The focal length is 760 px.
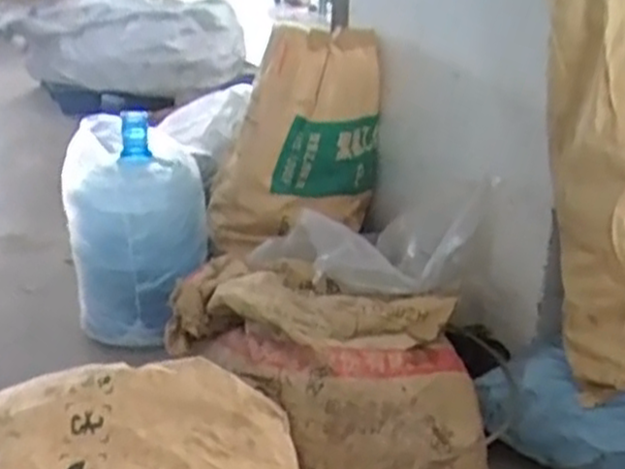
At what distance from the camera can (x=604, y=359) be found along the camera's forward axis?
3.626ft

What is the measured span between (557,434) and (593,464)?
66 millimetres

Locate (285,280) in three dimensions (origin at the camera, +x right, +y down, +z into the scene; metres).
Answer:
(-0.045, 0.076, 1.272)

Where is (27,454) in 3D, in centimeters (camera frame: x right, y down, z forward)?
(-33.4, 25.9, 91.6)

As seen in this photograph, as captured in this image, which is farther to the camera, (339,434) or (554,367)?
(554,367)

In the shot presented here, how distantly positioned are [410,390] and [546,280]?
39.5 cm

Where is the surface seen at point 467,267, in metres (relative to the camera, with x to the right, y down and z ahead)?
(0.265, 0.057, 1.296)

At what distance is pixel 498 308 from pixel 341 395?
0.430 m

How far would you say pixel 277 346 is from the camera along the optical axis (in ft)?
3.511

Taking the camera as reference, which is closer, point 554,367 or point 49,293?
point 554,367

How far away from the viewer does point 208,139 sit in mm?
1780

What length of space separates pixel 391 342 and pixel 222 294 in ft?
0.879

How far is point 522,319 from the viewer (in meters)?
1.334

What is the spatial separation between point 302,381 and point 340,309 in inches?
6.22

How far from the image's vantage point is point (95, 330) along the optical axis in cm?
159.2

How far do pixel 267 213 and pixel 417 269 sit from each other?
39.5cm

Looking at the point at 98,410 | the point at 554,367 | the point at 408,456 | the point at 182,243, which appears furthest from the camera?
the point at 182,243

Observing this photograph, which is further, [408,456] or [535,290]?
[535,290]

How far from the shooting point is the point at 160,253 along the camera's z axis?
146.0cm

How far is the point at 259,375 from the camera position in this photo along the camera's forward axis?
105.9 cm

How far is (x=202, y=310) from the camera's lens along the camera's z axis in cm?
124.9

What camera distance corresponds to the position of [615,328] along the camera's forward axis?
1.084m

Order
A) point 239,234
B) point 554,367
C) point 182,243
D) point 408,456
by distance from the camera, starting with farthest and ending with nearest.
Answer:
point 239,234, point 182,243, point 554,367, point 408,456
